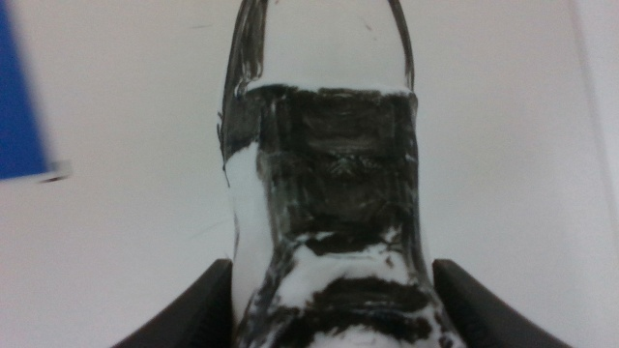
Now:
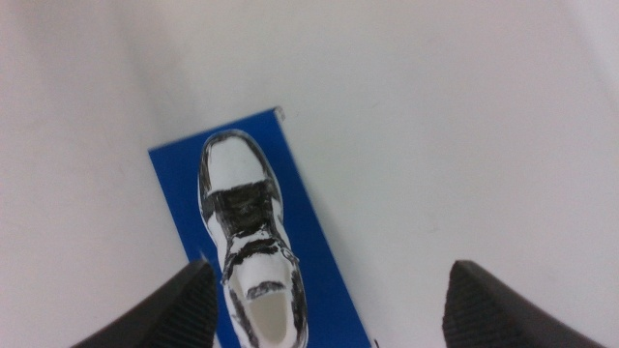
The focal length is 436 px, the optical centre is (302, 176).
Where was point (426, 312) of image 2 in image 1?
[129, 135]
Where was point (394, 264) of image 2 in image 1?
[100, 56]
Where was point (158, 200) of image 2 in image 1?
out of view
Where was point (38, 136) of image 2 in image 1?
out of view
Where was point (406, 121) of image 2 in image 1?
out of view
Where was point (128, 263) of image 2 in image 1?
out of view
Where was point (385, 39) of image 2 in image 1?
out of view
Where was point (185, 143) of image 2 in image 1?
out of view
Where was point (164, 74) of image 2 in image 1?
out of view
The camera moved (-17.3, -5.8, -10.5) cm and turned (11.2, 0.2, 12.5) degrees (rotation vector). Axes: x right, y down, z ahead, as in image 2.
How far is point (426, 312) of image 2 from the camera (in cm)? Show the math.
Match in image 1: (129, 135)
Lens distortion: small
Corrected for the turn = (129, 135) rotated by (-11.2, -0.2, -12.5) degrees = (130, 259)
Shift in x = 130 - 426 = -296 px
Pixels from centre = 130 - 302 = -172 px
Depth = (focal length * move right - pixels from centre * move ahead) / shift = (436 * (-17.3) - (-172) * (-10.5)) / (-296) = (-7542.8 - 1806) / (-296) = -9348.8 / (-296) = 31.6 cm
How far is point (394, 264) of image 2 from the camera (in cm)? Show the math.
Match in image 1: (100, 56)
Lens distortion: small
Corrected for the turn = (100, 56) rotated by (-11.2, -0.2, -12.5) degrees = (91, 188)
Shift in x = 91 - 394 = -303 px
Pixels from centre = 91 - 302 = -211 px
Depth = (focal length * move right - pixels from centre * move ahead) / shift = (436 * (-17.3) - (-211) * (-10.5)) / (-303) = (-7542.8 - 2215.5) / (-303) = -9758.3 / (-303) = 32.2 cm
